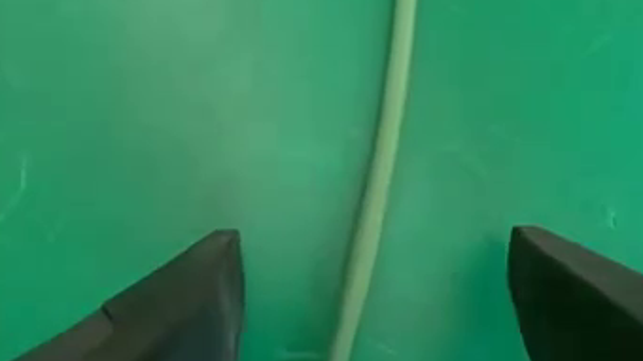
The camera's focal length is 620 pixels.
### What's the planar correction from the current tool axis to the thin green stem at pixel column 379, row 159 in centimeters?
right 0.1 and up 1.8

